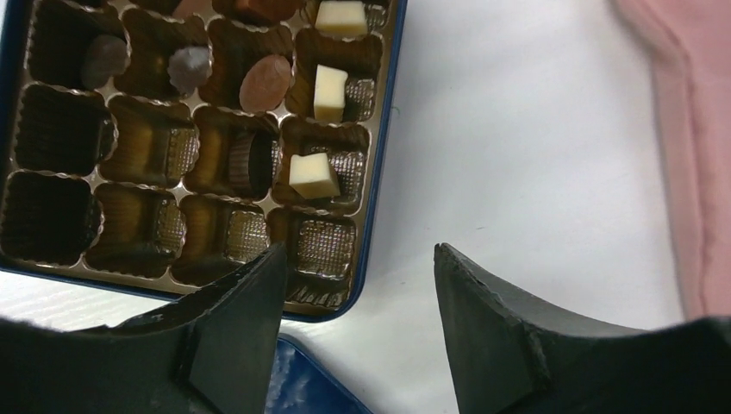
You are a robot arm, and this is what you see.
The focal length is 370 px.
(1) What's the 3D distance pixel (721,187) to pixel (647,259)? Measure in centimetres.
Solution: 5.0
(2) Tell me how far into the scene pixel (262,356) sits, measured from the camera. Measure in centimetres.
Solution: 10.9
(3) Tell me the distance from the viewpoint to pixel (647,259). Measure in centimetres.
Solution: 21.1
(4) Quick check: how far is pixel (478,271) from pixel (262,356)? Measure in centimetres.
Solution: 6.9
